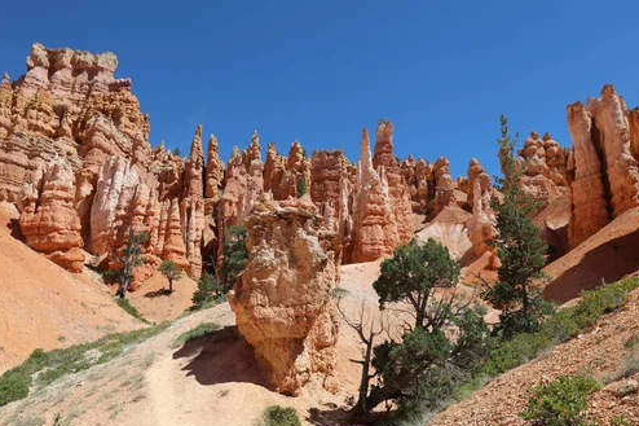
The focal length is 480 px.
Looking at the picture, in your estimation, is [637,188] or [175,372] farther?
[637,188]

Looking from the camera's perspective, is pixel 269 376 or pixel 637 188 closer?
pixel 269 376

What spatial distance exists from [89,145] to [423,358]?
4685cm

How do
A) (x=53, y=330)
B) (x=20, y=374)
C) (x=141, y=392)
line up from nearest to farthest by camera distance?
(x=141, y=392) → (x=20, y=374) → (x=53, y=330)

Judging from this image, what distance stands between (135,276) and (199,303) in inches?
413

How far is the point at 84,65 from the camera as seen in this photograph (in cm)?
7050

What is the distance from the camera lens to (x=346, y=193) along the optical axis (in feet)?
161

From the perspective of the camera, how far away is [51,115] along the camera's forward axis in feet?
173

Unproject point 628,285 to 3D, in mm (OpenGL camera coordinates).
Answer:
(8495, -1998, -13430)

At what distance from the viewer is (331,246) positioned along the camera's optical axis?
2124 cm

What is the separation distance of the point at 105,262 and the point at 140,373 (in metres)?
29.1

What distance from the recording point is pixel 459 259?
4929 cm

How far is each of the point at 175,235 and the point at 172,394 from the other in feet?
110

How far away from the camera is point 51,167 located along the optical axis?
41.5m

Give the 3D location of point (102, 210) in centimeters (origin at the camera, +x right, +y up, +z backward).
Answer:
(-2069, 24, -4558)

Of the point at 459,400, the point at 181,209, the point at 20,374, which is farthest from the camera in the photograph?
the point at 181,209

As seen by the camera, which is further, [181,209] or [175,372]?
[181,209]

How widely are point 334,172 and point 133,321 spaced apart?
3954 cm

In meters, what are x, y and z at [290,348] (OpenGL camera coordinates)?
(-1.06, -4.93, -17.45)

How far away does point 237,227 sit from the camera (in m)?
43.1

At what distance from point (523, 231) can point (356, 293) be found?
39.2ft

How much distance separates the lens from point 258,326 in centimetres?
1744

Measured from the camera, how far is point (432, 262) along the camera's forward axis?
60.7 feet
